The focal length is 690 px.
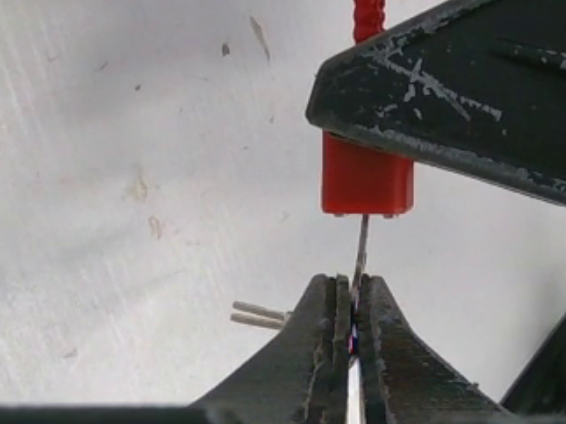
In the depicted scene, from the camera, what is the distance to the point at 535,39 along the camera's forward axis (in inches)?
4.66

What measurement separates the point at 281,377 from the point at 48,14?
126mm

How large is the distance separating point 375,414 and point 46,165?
0.129 meters

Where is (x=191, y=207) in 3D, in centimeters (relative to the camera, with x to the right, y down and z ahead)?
(-2.7, -0.1, 21.3)

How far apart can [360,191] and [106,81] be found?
0.087 metres

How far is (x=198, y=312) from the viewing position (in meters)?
0.218

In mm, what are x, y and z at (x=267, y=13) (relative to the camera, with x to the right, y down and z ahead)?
(-5, -66, 230)

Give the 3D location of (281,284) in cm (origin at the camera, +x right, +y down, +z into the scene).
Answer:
(0.0, 2.6, 24.5)

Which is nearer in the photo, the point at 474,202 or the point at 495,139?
the point at 495,139

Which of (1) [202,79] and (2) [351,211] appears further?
(1) [202,79]

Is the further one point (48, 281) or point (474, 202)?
point (474, 202)

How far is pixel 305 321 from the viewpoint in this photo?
0.112 metres

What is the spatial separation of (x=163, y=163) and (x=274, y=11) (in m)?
0.069

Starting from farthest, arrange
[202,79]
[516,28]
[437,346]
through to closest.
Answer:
[437,346], [202,79], [516,28]

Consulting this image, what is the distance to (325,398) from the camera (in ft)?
0.268

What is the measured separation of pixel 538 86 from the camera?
118 mm

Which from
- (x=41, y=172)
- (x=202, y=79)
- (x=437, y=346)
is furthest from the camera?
(x=437, y=346)

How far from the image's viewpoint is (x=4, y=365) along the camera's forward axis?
0.174 meters

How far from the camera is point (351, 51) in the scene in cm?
12.8

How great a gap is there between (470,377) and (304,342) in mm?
286

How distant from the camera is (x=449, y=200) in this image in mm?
329

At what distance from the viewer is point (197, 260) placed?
8.52 inches
